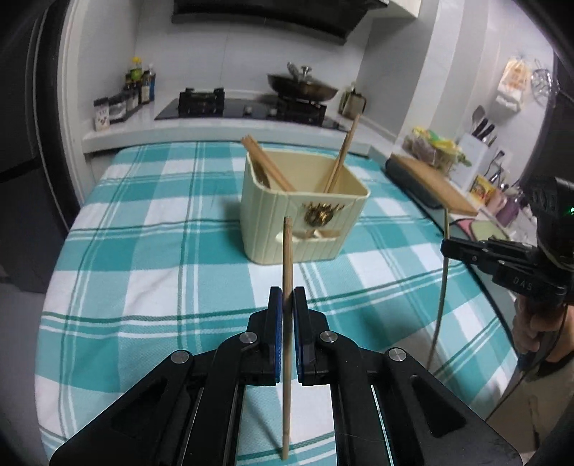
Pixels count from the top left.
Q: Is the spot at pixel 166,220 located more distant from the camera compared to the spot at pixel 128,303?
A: yes
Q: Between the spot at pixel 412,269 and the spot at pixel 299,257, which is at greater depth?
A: spot at pixel 412,269
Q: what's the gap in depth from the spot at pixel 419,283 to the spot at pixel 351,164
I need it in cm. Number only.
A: 33.7
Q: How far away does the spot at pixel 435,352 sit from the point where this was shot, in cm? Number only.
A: 25.3
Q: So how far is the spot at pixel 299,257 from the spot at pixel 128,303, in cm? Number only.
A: 25.3
